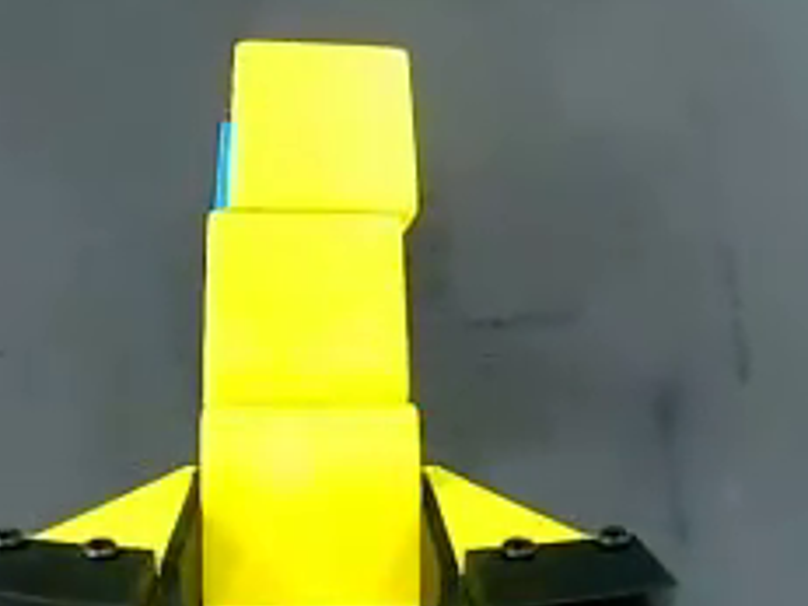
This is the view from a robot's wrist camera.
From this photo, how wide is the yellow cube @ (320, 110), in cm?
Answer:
3.0
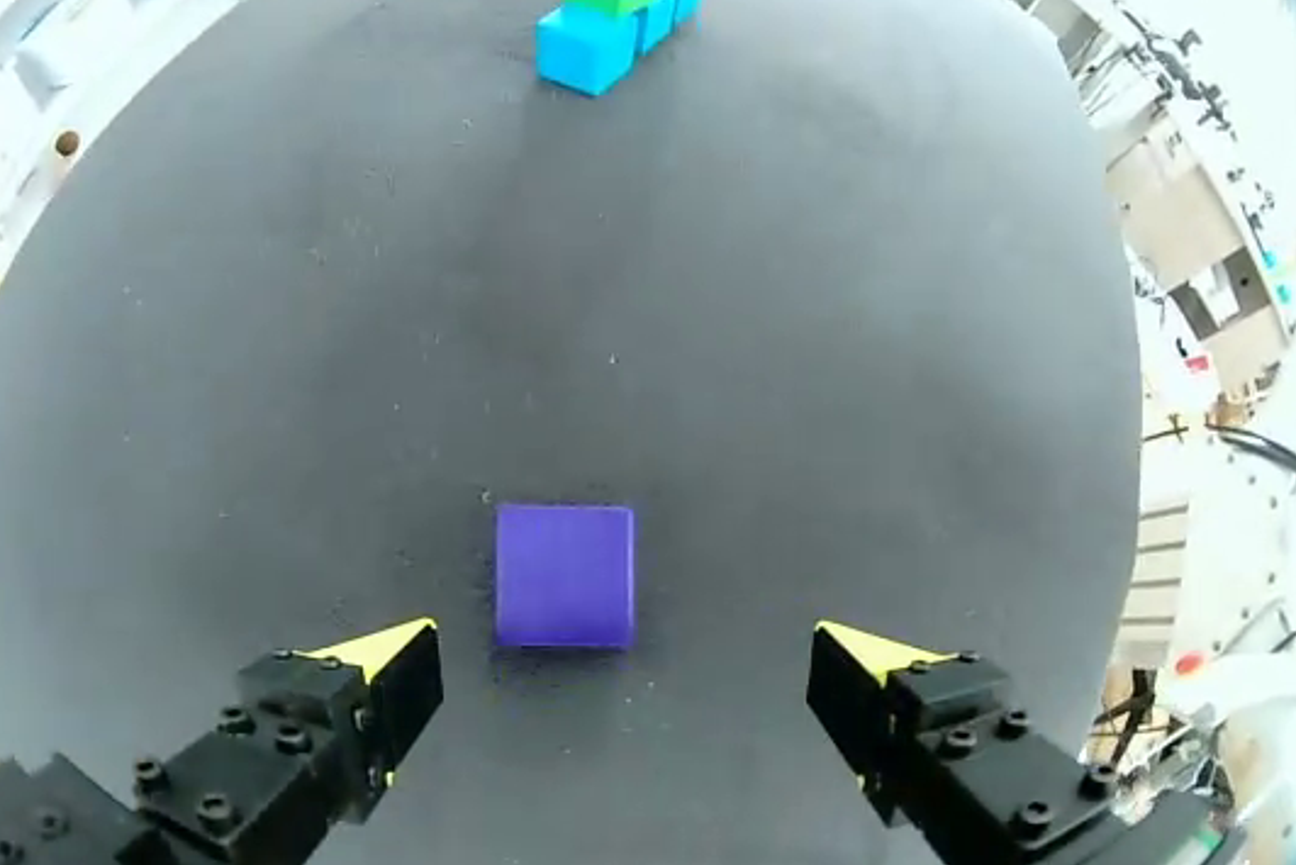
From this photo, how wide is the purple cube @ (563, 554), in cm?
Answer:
2.9
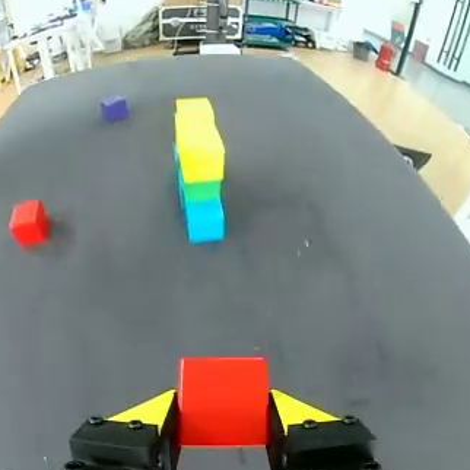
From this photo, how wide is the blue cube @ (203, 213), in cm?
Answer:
3.1
